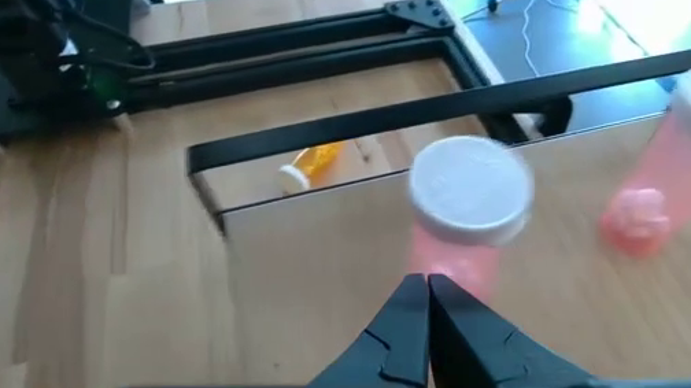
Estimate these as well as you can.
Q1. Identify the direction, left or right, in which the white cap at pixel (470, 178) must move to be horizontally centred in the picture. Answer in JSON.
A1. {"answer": "left"}

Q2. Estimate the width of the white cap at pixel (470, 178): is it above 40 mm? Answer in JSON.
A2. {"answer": false}

